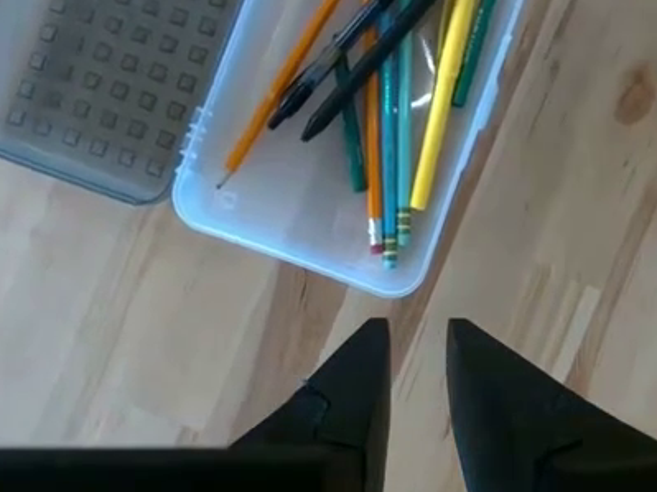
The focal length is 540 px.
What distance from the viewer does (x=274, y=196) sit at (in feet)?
0.996

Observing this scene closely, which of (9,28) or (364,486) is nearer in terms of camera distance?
(364,486)

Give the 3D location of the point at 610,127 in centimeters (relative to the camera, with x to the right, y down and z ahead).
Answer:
(16.0, -6.8, 29.0)

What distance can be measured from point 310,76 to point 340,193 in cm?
6.6

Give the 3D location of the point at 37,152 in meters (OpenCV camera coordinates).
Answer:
(-0.162, -0.052, 0.314)

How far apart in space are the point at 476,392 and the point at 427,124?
0.237 meters

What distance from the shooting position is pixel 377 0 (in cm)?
29.3

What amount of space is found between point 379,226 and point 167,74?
148 mm

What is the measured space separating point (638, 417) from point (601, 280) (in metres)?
0.080

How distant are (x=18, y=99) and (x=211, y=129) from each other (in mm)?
121

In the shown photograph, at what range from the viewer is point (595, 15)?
293mm

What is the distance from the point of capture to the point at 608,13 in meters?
0.292

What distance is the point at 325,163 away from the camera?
30.2 centimetres

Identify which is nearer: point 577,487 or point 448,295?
point 577,487

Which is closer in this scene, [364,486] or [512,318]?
[364,486]

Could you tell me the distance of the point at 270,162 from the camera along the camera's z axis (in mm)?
304

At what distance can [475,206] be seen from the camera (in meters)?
0.296

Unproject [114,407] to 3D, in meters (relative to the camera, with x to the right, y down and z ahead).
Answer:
(-0.120, 0.092, 0.311)

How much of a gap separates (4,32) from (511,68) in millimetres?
283

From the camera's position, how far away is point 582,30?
0.963 ft

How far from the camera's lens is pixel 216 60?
309 millimetres
